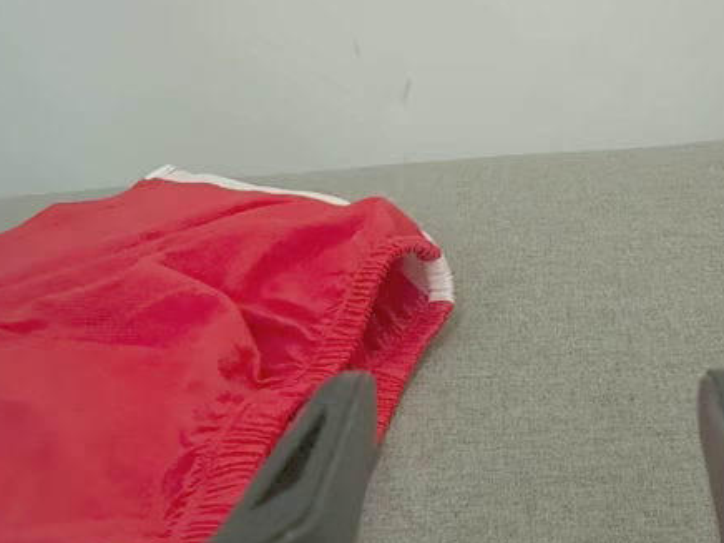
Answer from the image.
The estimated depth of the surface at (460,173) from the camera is four hundred eighty-one millimetres.
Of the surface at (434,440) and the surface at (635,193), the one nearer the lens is the surface at (434,440).
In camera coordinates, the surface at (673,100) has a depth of six hundred ten millimetres.
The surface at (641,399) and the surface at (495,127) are four hundred fifteen millimetres apart.
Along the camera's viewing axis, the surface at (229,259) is three hundred fifty-four millimetres out.
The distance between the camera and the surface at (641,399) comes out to two hundred seventy-three millimetres.
